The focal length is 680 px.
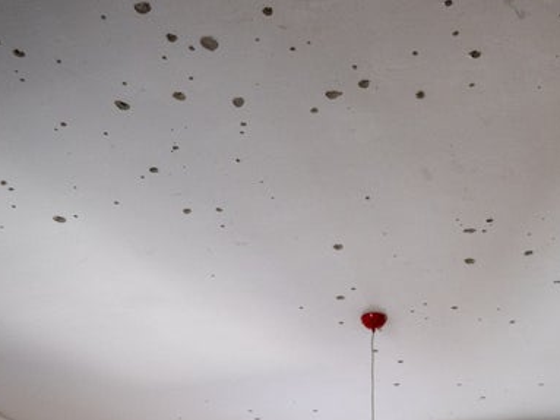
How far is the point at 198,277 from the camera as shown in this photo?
2.09 m

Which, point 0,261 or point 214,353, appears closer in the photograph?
point 0,261

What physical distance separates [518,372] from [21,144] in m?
1.88

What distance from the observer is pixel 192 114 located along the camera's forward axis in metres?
1.55

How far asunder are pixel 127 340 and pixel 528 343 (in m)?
1.39

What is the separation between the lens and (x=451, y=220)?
5.78 ft

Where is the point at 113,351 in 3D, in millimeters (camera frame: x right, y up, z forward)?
(-584, -504, 2543)

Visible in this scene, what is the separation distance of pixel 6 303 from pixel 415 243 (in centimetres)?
132

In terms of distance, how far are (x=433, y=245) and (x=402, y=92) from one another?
0.57 metres

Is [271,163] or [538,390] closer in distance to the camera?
[271,163]

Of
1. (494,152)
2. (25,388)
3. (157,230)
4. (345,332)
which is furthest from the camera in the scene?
(25,388)

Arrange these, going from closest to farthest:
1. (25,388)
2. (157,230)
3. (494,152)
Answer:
(494,152), (157,230), (25,388)

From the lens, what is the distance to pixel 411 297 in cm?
210

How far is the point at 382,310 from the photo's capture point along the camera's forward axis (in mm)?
2173

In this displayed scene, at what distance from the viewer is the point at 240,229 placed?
1.88 metres

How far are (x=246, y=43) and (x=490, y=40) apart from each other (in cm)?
48

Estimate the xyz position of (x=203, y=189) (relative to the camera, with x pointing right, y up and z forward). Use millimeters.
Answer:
(-187, 52, 1758)

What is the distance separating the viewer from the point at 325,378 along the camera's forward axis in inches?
103

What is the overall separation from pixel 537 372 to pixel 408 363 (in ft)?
1.65

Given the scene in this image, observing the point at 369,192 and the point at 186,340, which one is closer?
the point at 369,192

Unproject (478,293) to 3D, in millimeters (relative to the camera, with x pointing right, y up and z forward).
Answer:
(610, -257, 2050)

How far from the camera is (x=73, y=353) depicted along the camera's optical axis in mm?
2578

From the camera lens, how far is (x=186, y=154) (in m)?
1.66
